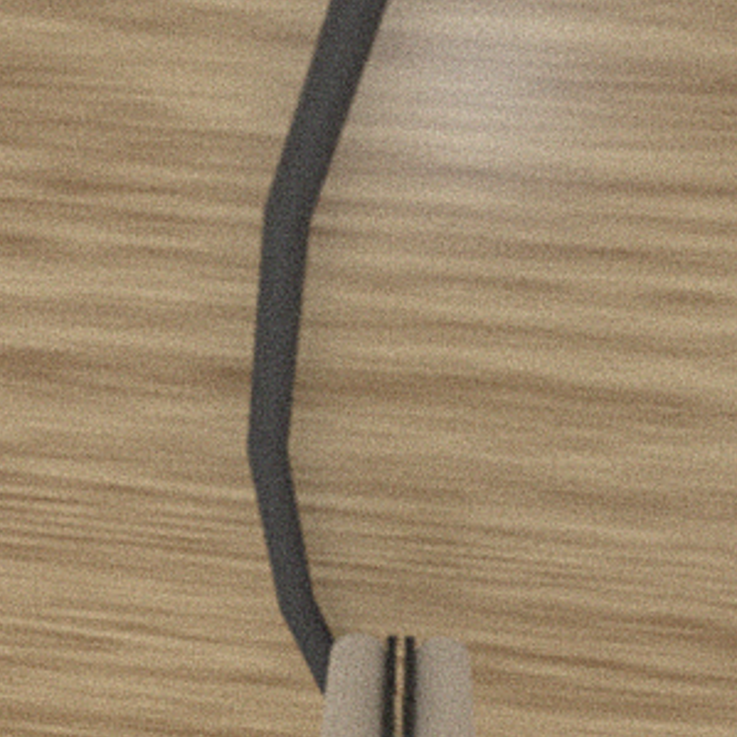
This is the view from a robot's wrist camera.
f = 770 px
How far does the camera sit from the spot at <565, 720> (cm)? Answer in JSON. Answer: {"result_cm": 12.2}
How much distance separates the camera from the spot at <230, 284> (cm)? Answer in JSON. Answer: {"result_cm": 9.8}
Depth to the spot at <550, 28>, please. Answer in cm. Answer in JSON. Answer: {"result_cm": 8.2}
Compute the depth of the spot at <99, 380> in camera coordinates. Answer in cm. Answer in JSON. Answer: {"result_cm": 10.7}
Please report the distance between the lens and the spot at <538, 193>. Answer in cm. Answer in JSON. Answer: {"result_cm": 8.9}
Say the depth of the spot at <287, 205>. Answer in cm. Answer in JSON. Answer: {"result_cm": 8.7}
